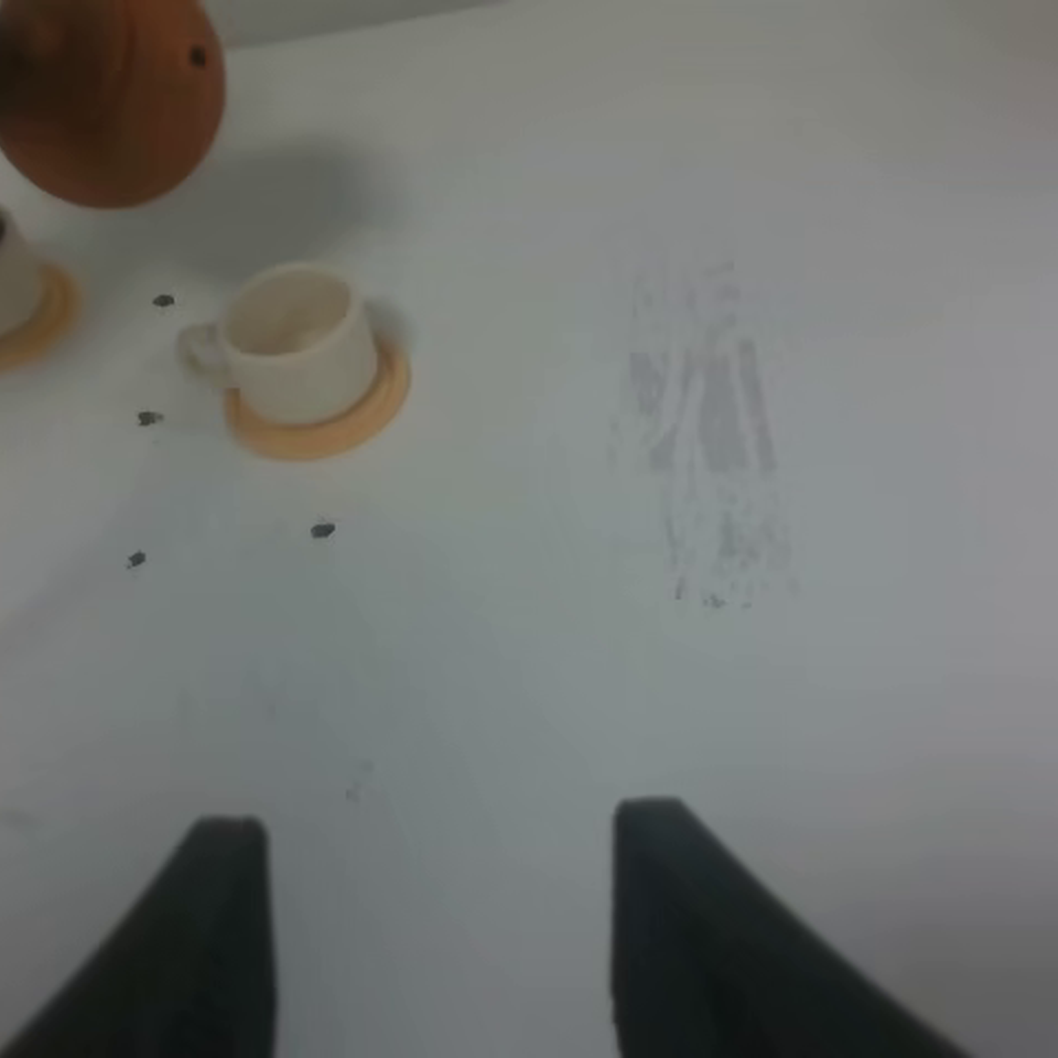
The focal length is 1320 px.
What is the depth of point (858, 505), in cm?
43.5
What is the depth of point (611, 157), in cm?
58.3
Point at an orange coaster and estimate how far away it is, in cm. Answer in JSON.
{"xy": [340, 435], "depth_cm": 50.1}
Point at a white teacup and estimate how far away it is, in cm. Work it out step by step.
Pixel: (289, 342)
Edge pixels: (242, 289), (338, 415)
Span in pixels = √((338 − 242)² + (415 − 289)²) = 158 px
Real span ≈ 6.2 cm
Depth = focal length × real span ÷ span in pixels = 1320 × 6.2 ÷ 158 = 51.8 cm
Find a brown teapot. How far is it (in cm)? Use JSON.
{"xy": [100, 93], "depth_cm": 41.1}
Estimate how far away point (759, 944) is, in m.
0.090
